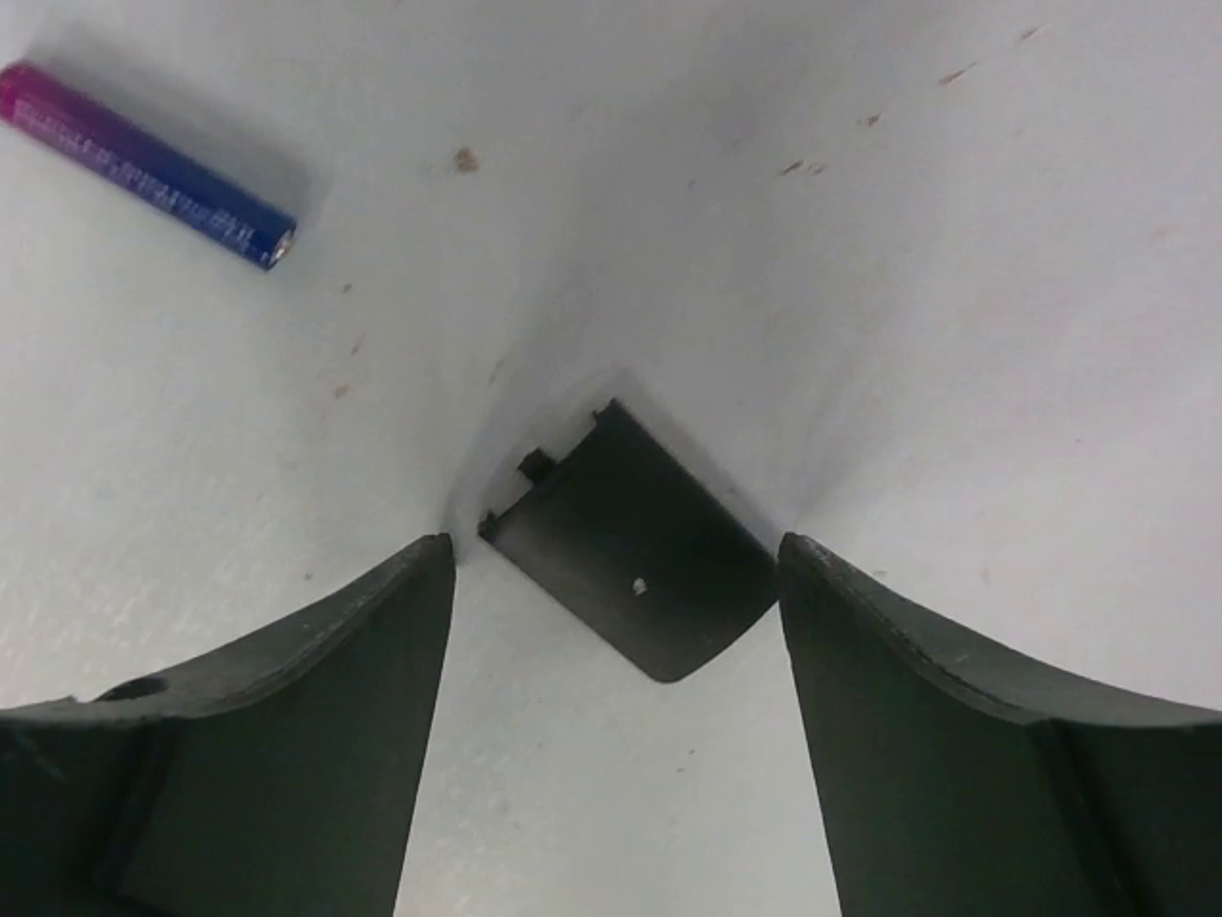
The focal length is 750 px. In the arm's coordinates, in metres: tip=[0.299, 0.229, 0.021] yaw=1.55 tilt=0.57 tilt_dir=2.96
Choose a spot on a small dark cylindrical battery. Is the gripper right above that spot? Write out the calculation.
Small dark cylindrical battery: pixel (41, 106)
Going straight down, the gripper lands at: (613, 547)
Offset right in the image: about -0.085 m
Offset up in the image: about 0.080 m
Image right, in the arm's axes = (cos(yaw), sin(yaw)) = (cos(1.55), sin(1.55)) = (0.021, 1.000)
Image up, in the arm's axes = (-sin(yaw), cos(yaw)) = (-1.000, 0.021)
Move = offset right * image right + offset up * image up = -0.085 * (0.021, 1.000) + 0.080 * (-1.000, 0.021) = (-0.082, -0.083) m
Target = tip + move = (0.299, 0.229) + (-0.082, -0.083) = (0.217, 0.146) m
Distance to move = sqrt((-0.082)^2 + (-0.083)^2) = 0.117 m
Lined up (within 0.02 m)? 0.117 >= 0.02, so no
